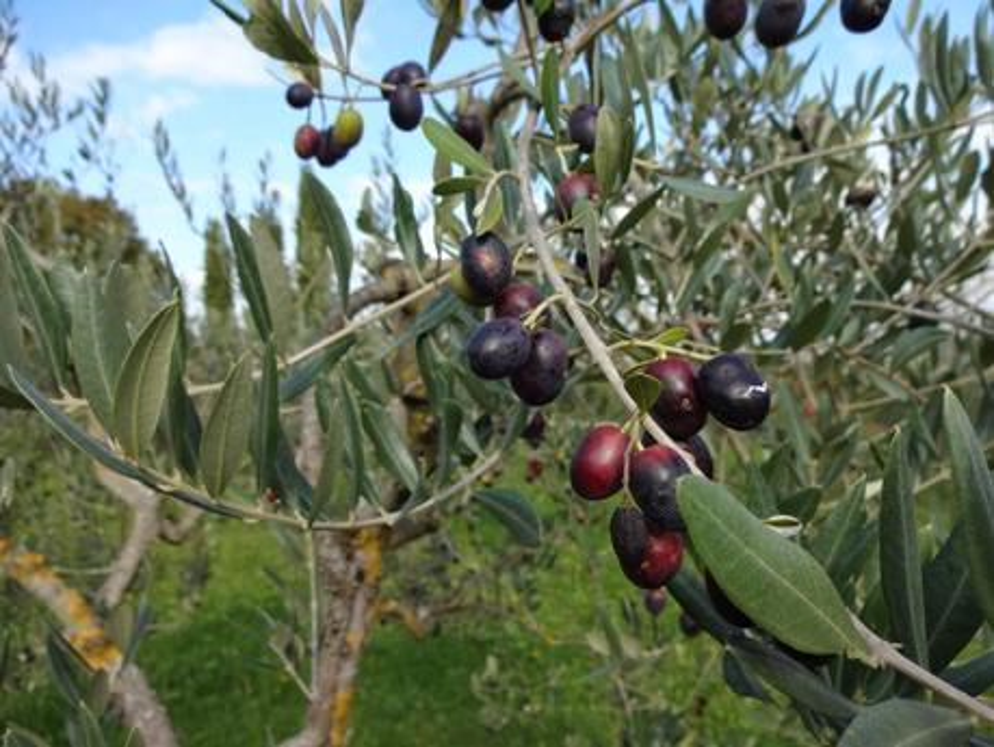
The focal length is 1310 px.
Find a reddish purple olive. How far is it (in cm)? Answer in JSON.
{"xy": [657, 486], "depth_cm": 31.6}
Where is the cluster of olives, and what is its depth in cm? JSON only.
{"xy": [665, 464], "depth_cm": 31.6}
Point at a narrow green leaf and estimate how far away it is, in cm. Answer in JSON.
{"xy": [901, 555], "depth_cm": 31.0}
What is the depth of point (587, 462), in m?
0.341
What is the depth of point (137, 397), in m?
0.358
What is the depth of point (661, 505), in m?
0.317
